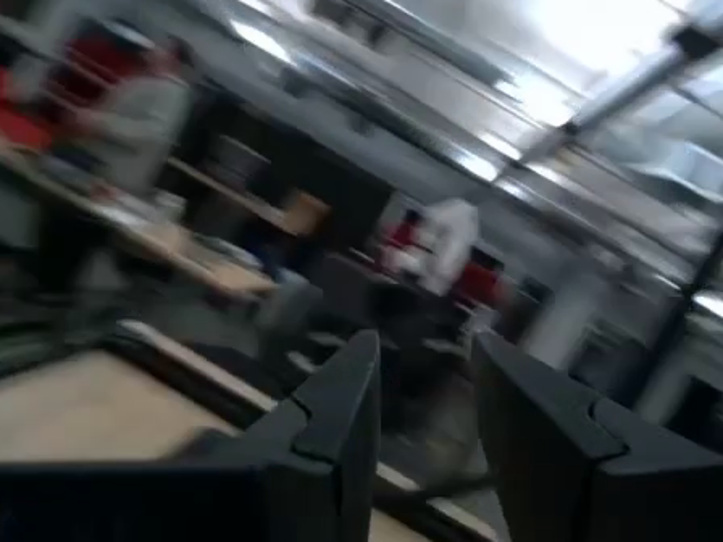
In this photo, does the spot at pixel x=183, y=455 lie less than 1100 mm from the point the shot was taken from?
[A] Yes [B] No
[A]
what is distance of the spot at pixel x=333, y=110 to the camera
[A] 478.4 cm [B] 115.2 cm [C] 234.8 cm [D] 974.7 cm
[A]
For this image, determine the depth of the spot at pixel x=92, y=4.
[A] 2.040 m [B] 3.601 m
[B]
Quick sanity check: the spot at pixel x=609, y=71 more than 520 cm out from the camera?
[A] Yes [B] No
[B]
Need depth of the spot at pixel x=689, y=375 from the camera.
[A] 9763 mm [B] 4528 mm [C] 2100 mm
[B]
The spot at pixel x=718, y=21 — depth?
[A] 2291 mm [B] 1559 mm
[A]
